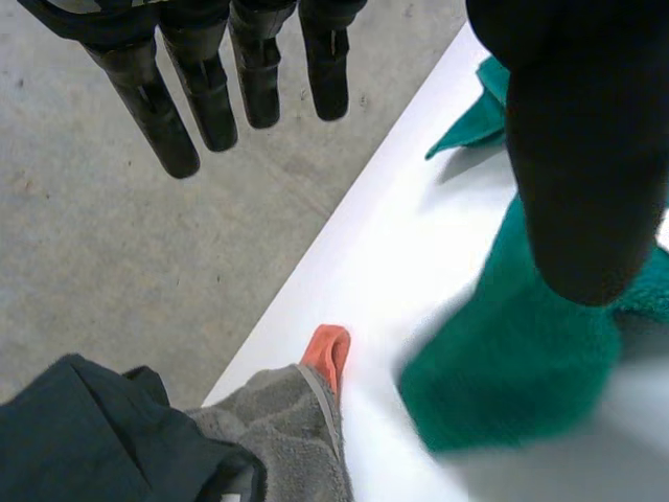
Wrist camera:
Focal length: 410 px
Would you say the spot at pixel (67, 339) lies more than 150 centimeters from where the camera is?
No
